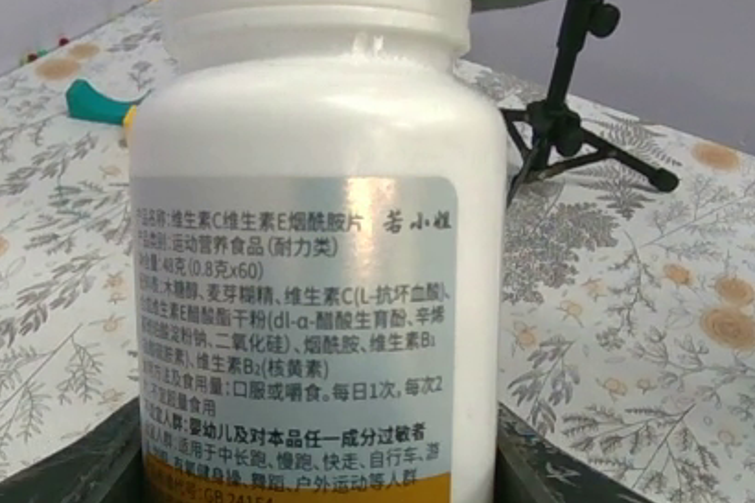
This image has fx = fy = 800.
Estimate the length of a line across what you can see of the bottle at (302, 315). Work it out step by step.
Physical size ≈ 4.4 cm
Endpoints: (139, 315), (498, 315)
Size in the image = 498 − 139 = 359 px
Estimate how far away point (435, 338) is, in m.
0.090
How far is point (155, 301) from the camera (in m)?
0.095
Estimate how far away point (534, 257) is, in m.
0.572
